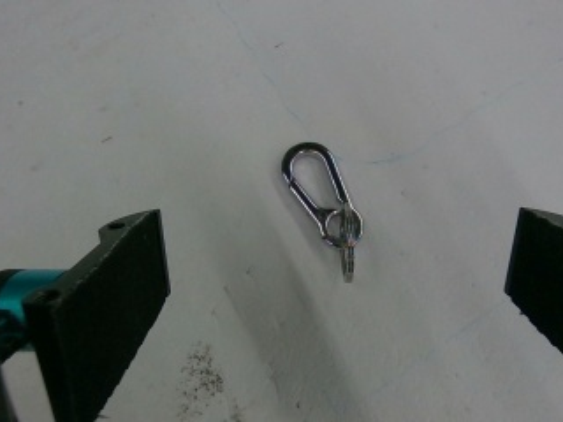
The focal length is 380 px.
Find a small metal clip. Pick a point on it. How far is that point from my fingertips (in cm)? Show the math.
Where the fingertips would meet: at (325, 232), depth ≈ 11.2 cm
Small metal clip: at (343, 241), depth ≈ 15.7 cm
Ahead = object depth - fingertip depth = 15.7 - 11.2 = 4.5 cm
Right of the fingertips ≈ 1.1 cm
Down from the fingertips ≈ 0.6 cm
Distance = √(ahead² + right² + down²) = √(4.5² + 1.1² + 0.6²) = 4.7 cm
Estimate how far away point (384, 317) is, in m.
0.153
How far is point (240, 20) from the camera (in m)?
0.178
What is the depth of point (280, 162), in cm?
16.5
